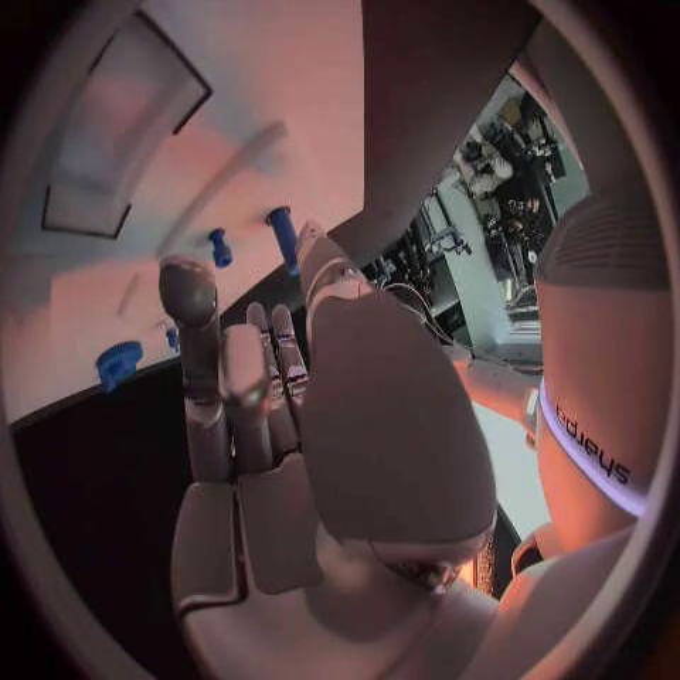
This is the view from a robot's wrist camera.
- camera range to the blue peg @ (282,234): 132 mm
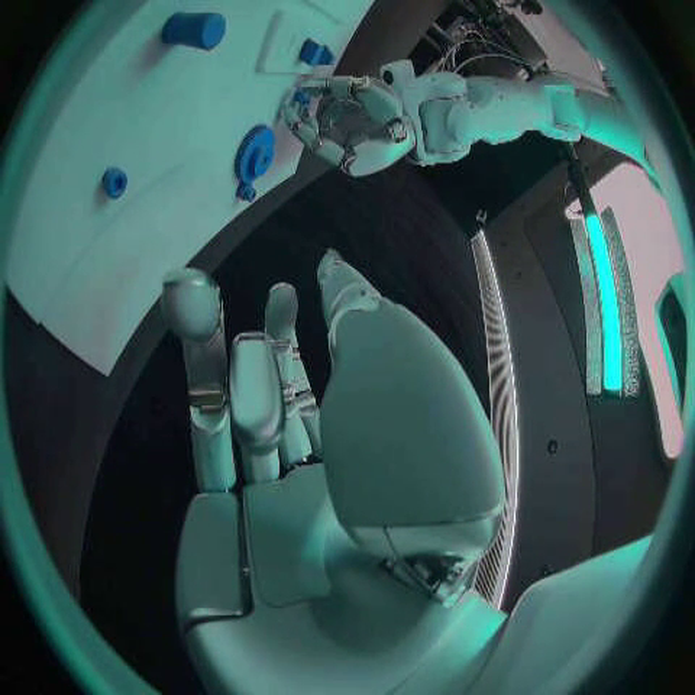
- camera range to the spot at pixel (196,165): 116 mm
